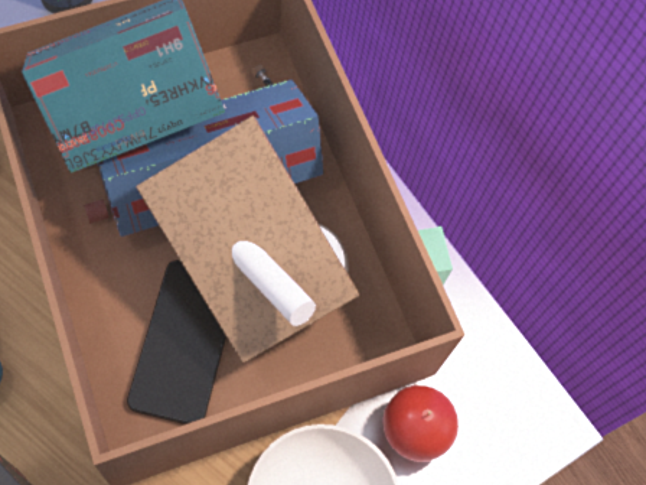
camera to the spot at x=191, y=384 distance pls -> 81.1cm
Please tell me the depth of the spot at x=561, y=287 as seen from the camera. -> 104.1cm
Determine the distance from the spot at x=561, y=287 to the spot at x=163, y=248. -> 45.0cm
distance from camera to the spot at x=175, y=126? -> 78.6cm
